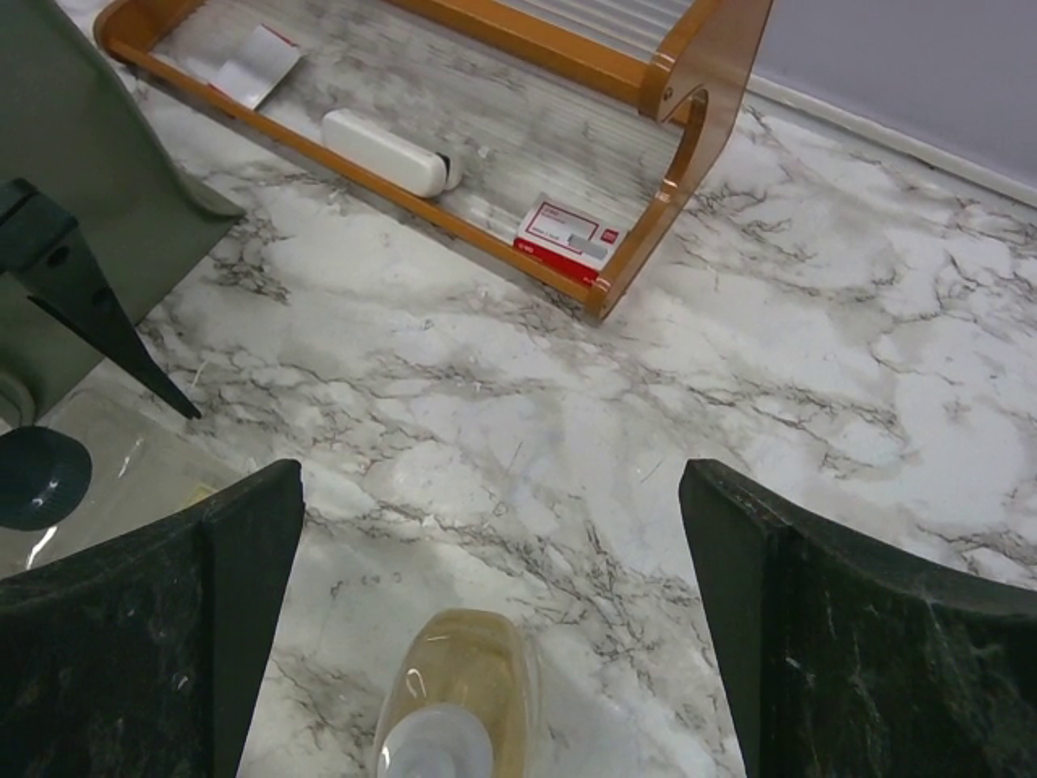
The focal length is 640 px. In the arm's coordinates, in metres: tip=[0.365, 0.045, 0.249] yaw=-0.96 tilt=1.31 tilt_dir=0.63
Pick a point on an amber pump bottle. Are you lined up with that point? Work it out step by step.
Amber pump bottle: at (456, 713)
Going straight down, the gripper lands at: (531, 594)
Gap right in the picture ≈ -0.016 m
Gap up in the picture ≈ -0.054 m
Picture right, in the arm's axes = (cos(yaw), sin(yaw)) = (cos(-0.96), sin(-0.96)) = (0.574, -0.819)
Picture up, in the arm's axes = (-sin(yaw), cos(yaw)) = (0.819, 0.574)
Move = gap right × picture right + gap up × picture up = -0.016 × (0.574, -0.819) + (-0.054) × (0.819, 0.574) = (-0.053, -0.018) m
New position = tip + move = (0.365, 0.045) + (-0.053, -0.018) = (0.312, 0.027) m
Length of the move = √((-0.053)² + (-0.018)²) = 0.056 m
Lined up (within 0.02 m)? 0.056 ≥ 0.02, so no
